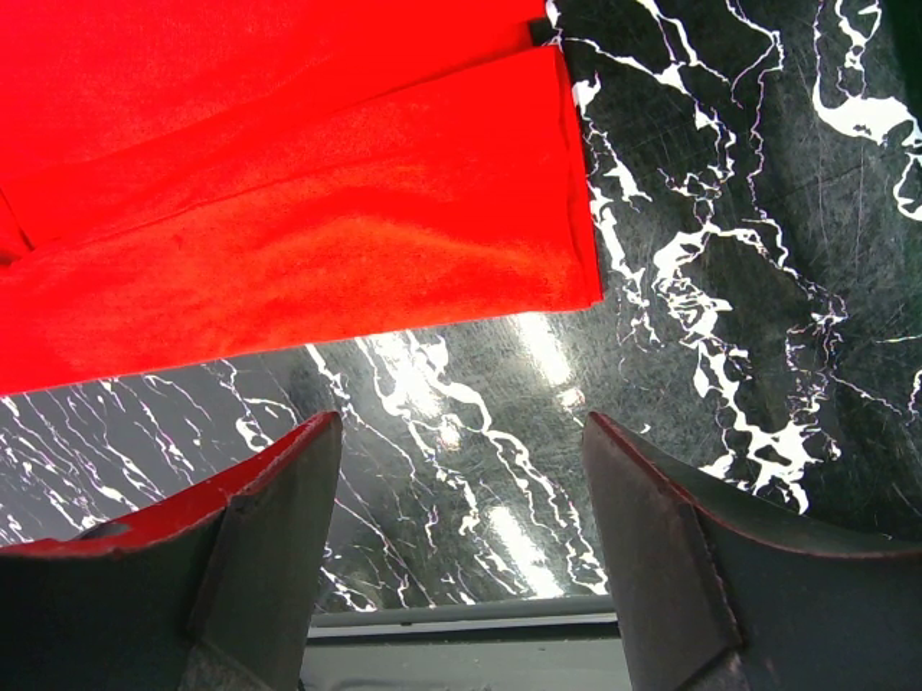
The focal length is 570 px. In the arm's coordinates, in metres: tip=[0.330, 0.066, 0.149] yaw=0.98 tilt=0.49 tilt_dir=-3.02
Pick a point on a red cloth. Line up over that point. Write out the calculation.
Red cloth: pixel (277, 173)
Going straight down, the gripper lands at: (558, 262)
Gap right in the image ≈ -0.146 m
Gap up in the image ≈ 0.032 m
Image right, in the arm's axes = (cos(yaw), sin(yaw)) = (cos(0.98), sin(0.98)) = (0.557, 0.830)
Image up, in the arm's axes = (-sin(yaw), cos(yaw)) = (-0.830, 0.557)
Move = gap right × image right + gap up × image up = -0.146 × (0.557, 0.830) + 0.032 × (-0.830, 0.557) = (-0.108, -0.103) m
New position = tip + move = (0.330, 0.066) + (-0.108, -0.103) = (0.222, -0.037) m
Distance to move = √((-0.108)² + (-0.103)²) = 0.149 m
Already lined up (within 0.02 m)? 0.149 ≥ 0.02, so no
